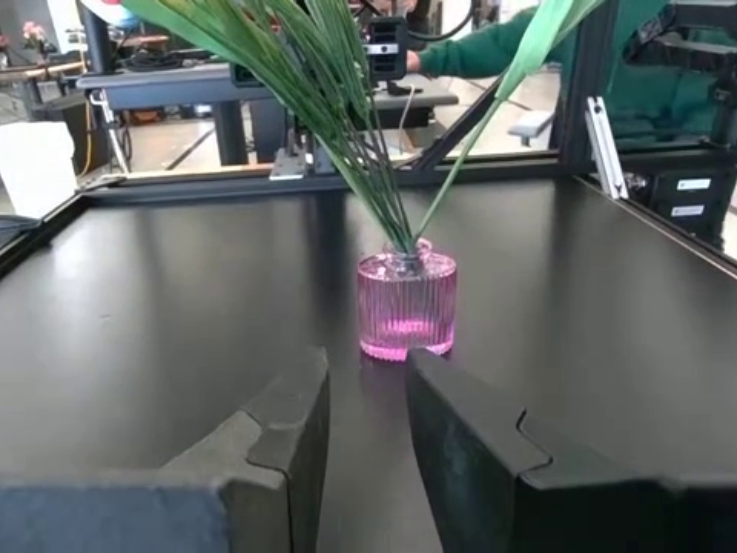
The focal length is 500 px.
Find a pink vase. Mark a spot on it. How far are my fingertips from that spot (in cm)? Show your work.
Where the fingertips would meet: pixel (369, 368), depth: about 11.0 cm
Pink vase: pixel (407, 301), depth: about 32.6 cm
Forward = object depth - fingertip depth = 32.6 - 11.0 = 21.6 cm
Right of the fingertips: about 4.5 cm
Down from the fingertips: about -0.6 cm
Straight-line distance = sqrt(forward^2 + right^2 + down^2) = sqrt(21.6^2 + 4.5^2 + (-0.6)^2) = 22.1 cm
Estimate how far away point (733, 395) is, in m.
0.30
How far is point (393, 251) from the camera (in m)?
0.33
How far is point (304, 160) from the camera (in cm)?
77.6
